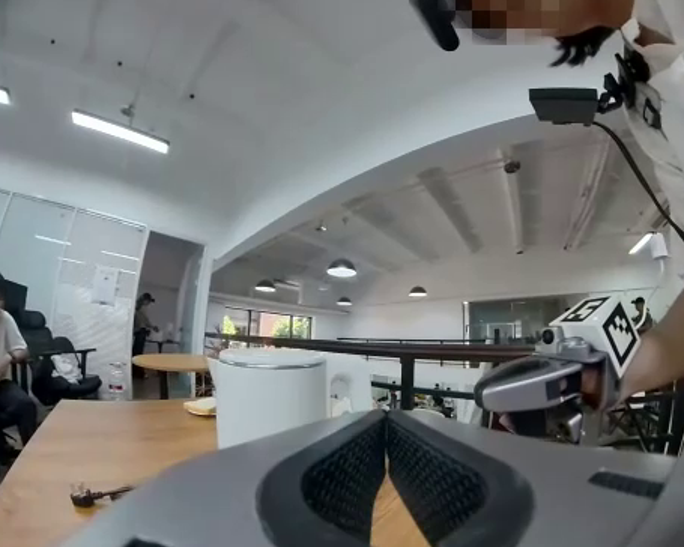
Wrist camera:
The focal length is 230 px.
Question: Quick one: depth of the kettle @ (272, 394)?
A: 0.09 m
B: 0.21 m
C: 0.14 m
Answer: B

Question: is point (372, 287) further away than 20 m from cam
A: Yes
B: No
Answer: B

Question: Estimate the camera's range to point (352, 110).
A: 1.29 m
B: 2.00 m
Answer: B

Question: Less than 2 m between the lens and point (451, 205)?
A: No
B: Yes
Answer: A

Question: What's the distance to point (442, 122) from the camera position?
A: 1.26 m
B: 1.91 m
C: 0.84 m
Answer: A

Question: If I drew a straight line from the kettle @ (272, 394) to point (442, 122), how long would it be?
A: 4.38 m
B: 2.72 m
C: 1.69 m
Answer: C

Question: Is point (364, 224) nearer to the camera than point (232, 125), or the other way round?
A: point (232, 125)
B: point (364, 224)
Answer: A

